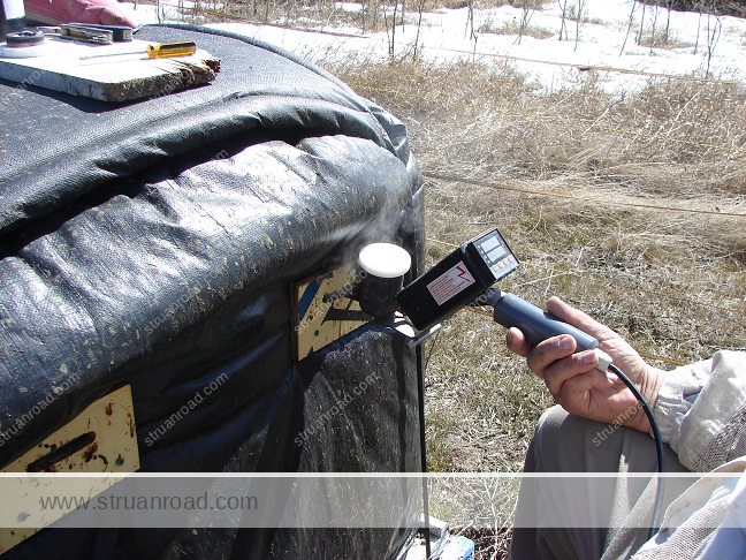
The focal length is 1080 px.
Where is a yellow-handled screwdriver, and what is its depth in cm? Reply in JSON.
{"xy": [157, 51], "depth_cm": 147.4}
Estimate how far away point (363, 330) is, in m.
1.551
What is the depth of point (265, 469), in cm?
138.9
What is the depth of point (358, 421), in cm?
154.7
